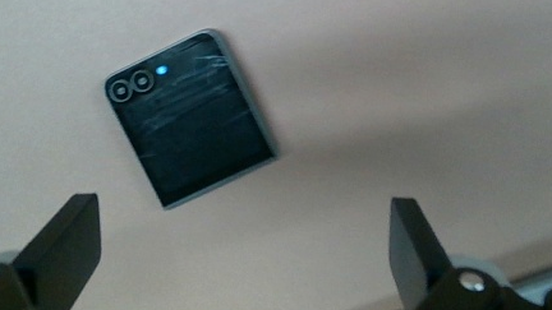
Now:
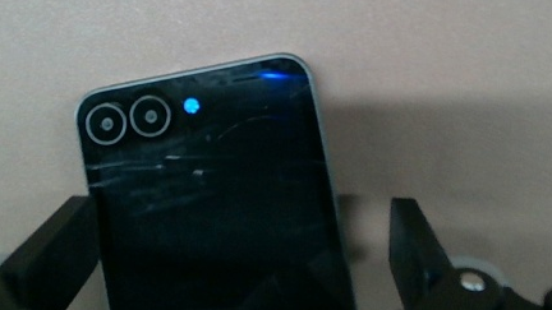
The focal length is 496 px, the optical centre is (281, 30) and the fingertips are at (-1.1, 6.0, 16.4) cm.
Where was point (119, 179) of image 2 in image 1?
[135, 117]
